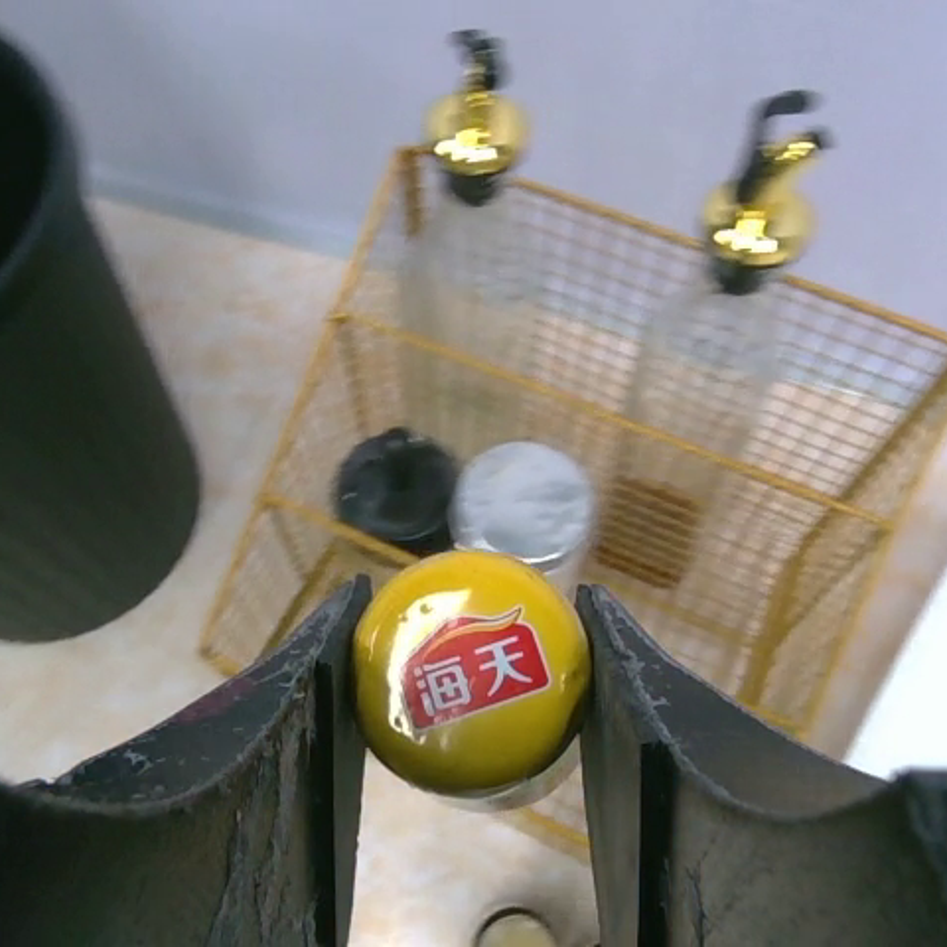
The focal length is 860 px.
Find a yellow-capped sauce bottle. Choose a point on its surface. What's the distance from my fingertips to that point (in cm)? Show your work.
Where the fingertips would meet: at (477, 597), depth ≈ 14.9 cm
Yellow-capped sauce bottle: at (472, 652), depth ≈ 11.1 cm
Ahead = object depth - fingertip depth = 11.1 - 14.9 = -3.8 cm
Right of the fingertips ≈ 0.0 cm
Down from the fingertips ≈ 0.2 cm
Straight-line distance = √(ahead² + right² + down²) = √((-3.8)² + 0.0² + 0.2²) = 3.8 cm
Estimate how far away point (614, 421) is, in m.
0.358
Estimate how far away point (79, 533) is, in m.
0.428
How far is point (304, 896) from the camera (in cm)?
8.5
